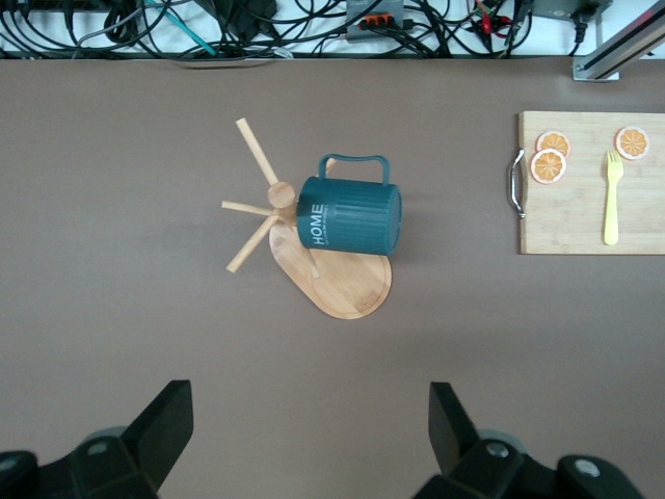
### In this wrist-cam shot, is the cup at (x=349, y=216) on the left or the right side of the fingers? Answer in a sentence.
Relative to the gripper, the cup at (x=349, y=216) is on the right.

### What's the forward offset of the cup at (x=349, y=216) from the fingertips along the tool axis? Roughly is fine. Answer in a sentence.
Projected onto the approach axis, the distance from the fingertips to the cup at (x=349, y=216) comes to 0.25 metres.

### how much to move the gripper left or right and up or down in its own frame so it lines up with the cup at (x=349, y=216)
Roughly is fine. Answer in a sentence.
To line the gripper up with the cup at (x=349, y=216) in its own frame, it should move 0.02 metres right and 0.08 metres up.

